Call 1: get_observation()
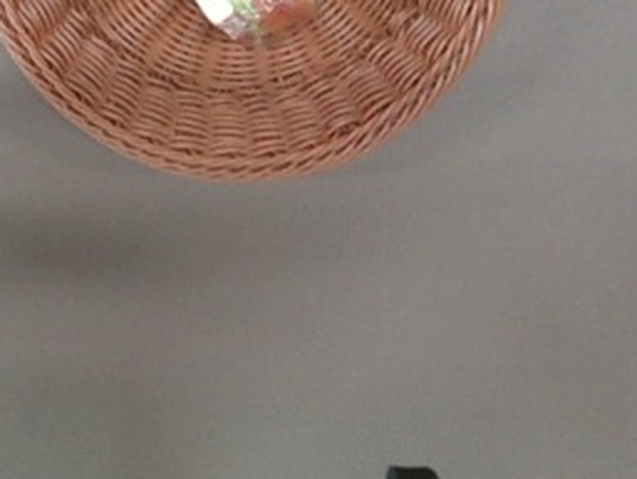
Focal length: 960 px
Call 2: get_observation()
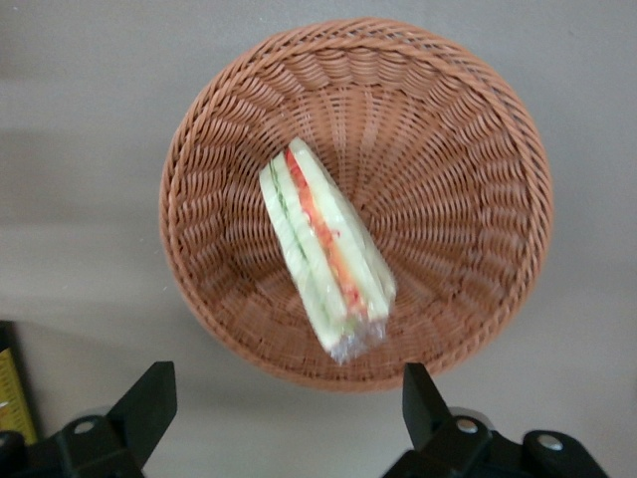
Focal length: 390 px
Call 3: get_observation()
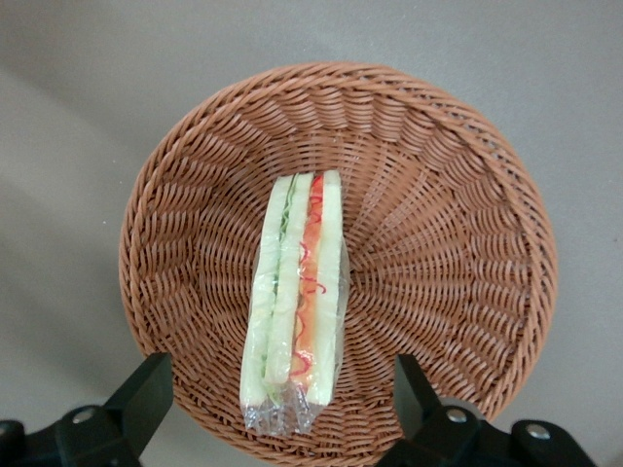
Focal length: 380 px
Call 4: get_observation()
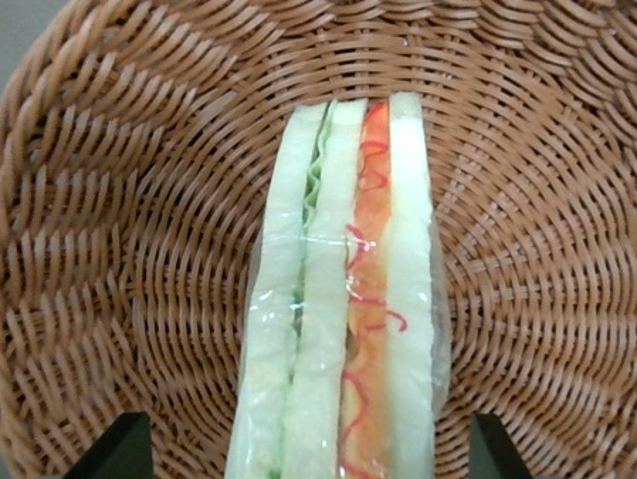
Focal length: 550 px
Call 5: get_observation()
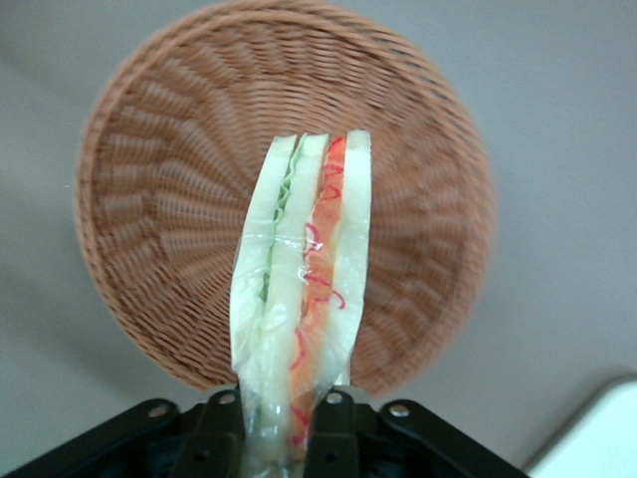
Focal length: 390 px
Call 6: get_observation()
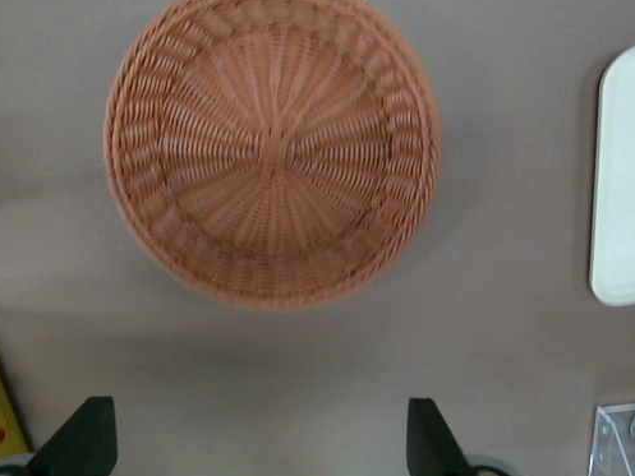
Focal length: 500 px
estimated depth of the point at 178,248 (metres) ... 0.47
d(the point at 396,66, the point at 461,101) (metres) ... 0.10
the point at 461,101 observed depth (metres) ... 0.48
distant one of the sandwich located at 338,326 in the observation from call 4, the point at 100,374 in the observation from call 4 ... point at 100,374 in the observation from call 4
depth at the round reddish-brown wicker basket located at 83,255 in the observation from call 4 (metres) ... 0.22
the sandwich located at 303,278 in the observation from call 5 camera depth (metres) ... 0.13
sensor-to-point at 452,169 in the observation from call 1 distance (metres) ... 0.61
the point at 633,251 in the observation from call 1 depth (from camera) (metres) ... 0.65
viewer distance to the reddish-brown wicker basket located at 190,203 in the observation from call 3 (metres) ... 0.28
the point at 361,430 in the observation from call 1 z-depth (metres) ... 0.68
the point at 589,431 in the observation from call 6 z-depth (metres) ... 0.62
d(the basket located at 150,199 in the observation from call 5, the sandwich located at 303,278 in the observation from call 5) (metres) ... 0.23
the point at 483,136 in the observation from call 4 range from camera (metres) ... 0.21
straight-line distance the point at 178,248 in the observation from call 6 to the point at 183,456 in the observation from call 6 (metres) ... 0.30
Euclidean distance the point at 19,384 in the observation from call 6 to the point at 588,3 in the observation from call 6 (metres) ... 0.72
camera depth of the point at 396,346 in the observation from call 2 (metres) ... 0.35
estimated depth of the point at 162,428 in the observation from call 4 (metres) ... 0.24
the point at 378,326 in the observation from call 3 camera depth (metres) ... 0.30
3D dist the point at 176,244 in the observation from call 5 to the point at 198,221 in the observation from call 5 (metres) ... 0.03
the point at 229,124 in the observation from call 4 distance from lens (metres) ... 0.22
